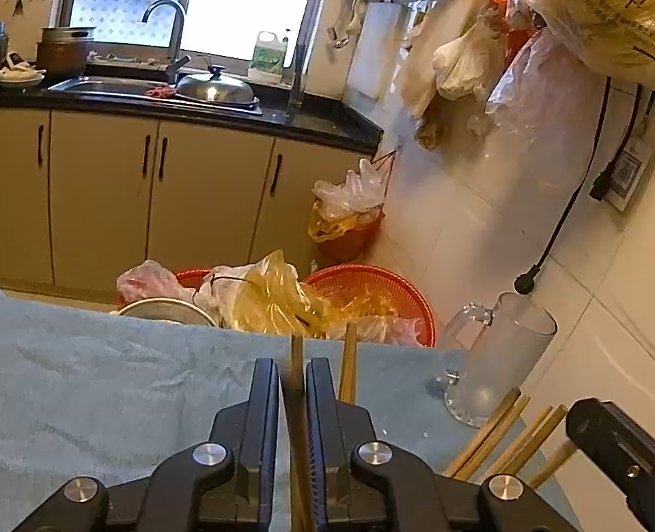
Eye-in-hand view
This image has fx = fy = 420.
what's the real distance pixel (72, 469) to pixel (26, 229)
Give it in mm. Number only.
1313
How much further from the camera does pixel (6, 224) appear to be than pixel (72, 469), in mm? Number only.
911
I need to know if pixel (26, 229) is closer than 2000 millimetres to the camera. Return a boolean.
true
How long would a straight line from pixel (121, 320) to pixel (92, 129) be, in mm? Number only.
958
Distance from camera: which is greater, pixel (121, 320) or pixel (92, 129)?
pixel (92, 129)
